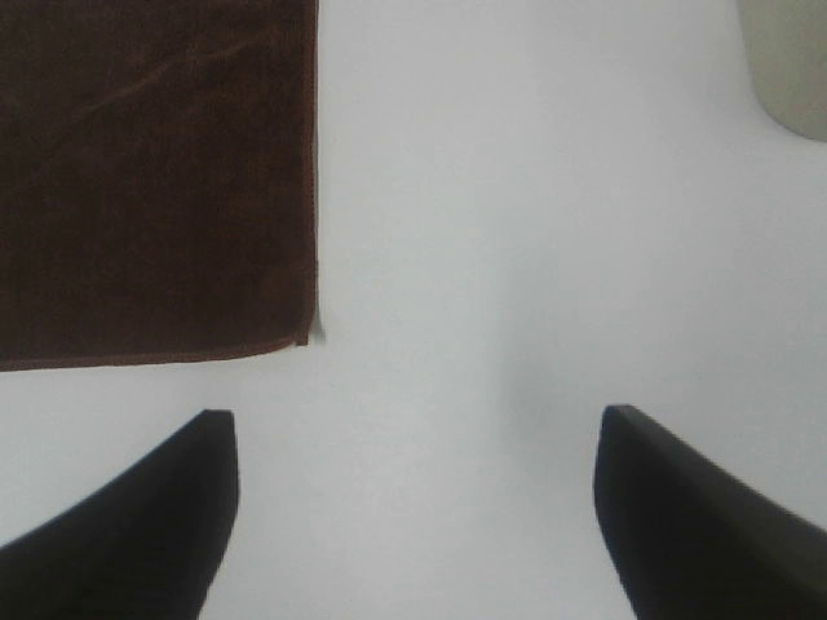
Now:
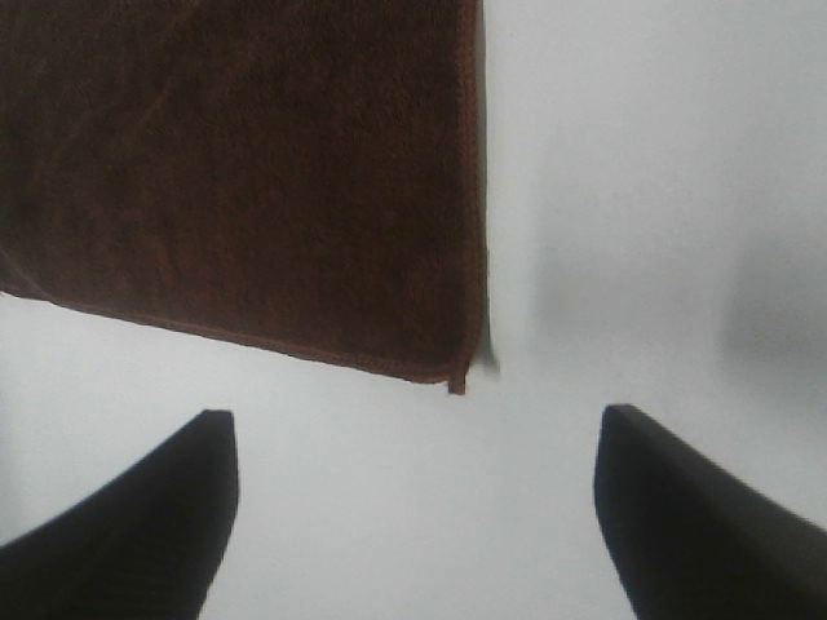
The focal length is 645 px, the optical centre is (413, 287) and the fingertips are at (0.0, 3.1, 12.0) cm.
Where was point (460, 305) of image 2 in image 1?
[300, 296]
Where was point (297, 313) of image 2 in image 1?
[155, 328]
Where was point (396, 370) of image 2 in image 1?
[246, 351]
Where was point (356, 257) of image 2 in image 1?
[217, 275]
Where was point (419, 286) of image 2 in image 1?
[269, 287]
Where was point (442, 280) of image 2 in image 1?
[288, 281]
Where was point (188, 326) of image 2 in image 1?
[30, 362]
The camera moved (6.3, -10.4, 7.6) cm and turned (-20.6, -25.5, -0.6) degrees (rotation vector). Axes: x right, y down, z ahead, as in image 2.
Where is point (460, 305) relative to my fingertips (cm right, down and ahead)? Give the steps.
Match in image 1: (300, 296)
Lens distortion: small
Corrected for the turn = (300, 296) rotated by (20.6, 25.5, 0.6) degrees = (599, 48)
Parallax in y = 48 - 305 = -257 px
Pixels from centre = 48 - 287 = -239 px
Depth = (focal length * move down - pixels from centre * move ahead) / parallax = (645 * (-10.4) - (-239) * 7.6) / (-257) = (-6708 - (-1816.4)) / (-257) = -4891.6 / (-257) = 19.0 cm
Right of the camera = (x - centre x) * depth / focal length = (460 - 413) * 19.0 / 645 = 1.4 cm
Down from the camera = (y - centre y) * depth / focal length = (305 - 287) * 19.0 / 645 = 0.5 cm
From the fingertips = (right, down, depth) - fingertips = (1.4, 0.5, 19.0) - (0.0, 3.1, 12.0) = (1.4, -2.6, 7.0) cm
Between the fingers? no
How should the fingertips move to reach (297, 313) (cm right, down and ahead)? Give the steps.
Match in image 1: (155, 328)
Lens distortion: small
Corrected for the turn = (155, 328) rotated by (20.6, 25.5, 0.6) degrees = (454, 91)
Parallax in y = 91 - 313 = -222 px
Pixels from centre = 91 - 287 = -196 px
Depth = (focal length * move down - pixels from centre * move ahead) / parallax = (645 * (-10.4) - (-196) * 7.6) / (-222) = (-6708 - (-1489.6)) / (-222) = -5218.4 / (-222) = 23.5 cm
Right of the camera = (x - centre x) * depth / focal length = (297 - 413) * 23.5 / 645 = -4.2 cm
Down from the camera = (y - centre y) * depth / focal length = (313 - 287) * 23.5 / 645 = 0.9 cm
From the fingertips = (right, down, depth) - fingertips = (-4.2, 0.9, 23.5) - (0.0, 3.1, 12.0) = (-4.2, -2.2, 11.5) cm
Between the fingers? no
